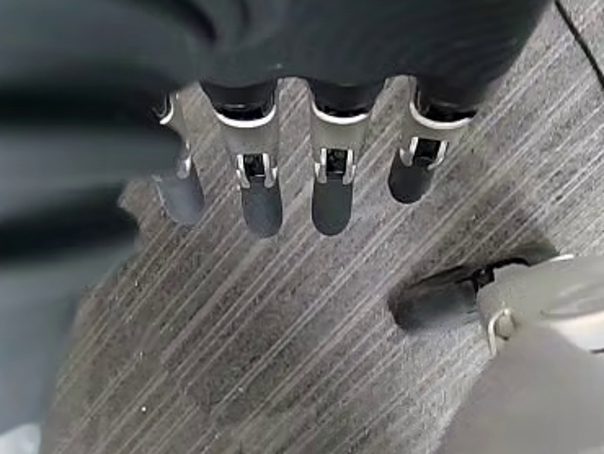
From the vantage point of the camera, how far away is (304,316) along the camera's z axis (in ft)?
2.129

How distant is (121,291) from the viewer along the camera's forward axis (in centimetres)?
71.5

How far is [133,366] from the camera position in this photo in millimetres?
715

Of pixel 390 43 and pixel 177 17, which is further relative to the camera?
pixel 390 43

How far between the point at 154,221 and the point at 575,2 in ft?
1.776

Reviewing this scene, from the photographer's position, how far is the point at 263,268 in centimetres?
66.2

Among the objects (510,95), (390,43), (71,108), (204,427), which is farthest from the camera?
(204,427)

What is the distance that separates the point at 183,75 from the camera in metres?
0.075

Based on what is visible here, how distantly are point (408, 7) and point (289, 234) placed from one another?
0.572 metres

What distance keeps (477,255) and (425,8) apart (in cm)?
55.0

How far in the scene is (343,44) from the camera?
0.091 meters

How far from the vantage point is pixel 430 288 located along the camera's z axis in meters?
0.591

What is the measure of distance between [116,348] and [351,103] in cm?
68.2

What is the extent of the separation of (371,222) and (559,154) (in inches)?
8.30

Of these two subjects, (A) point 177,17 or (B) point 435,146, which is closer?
(A) point 177,17

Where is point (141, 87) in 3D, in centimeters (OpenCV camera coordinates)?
(-2.1, -1.8, 6.9)

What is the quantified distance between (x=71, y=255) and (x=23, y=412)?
27 millimetres

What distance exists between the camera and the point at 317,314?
645 mm

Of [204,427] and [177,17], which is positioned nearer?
[177,17]

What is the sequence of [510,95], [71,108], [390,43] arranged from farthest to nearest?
[510,95] > [390,43] > [71,108]

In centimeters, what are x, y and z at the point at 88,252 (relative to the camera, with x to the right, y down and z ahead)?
(-2.8, 0.3, 6.7)

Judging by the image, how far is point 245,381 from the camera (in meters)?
0.672

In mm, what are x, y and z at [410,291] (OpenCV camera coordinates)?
(129, 78, 607)
